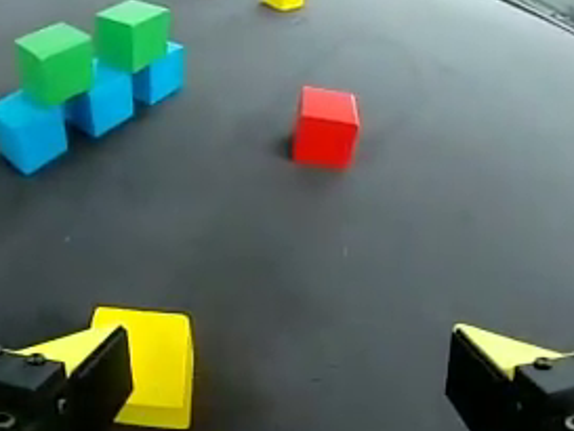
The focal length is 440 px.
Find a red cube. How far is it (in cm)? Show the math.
Location: (331, 112)
Endpoints: (322, 164), (332, 91)
Size in the image = √((332 − 322)² + (164 − 91)²) = 74 px
Actual size ≈ 4.0 cm
Distance from the camera = focal length × actual size / size in the image = 440 × 4.0 / 74 = 23.8 cm
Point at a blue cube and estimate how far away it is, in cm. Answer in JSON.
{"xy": [26, 129], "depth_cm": 18.5}
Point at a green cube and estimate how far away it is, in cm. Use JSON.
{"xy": [53, 55], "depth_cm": 17.9}
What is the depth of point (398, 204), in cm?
22.6
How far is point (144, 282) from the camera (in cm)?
16.8
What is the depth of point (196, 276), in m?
0.175
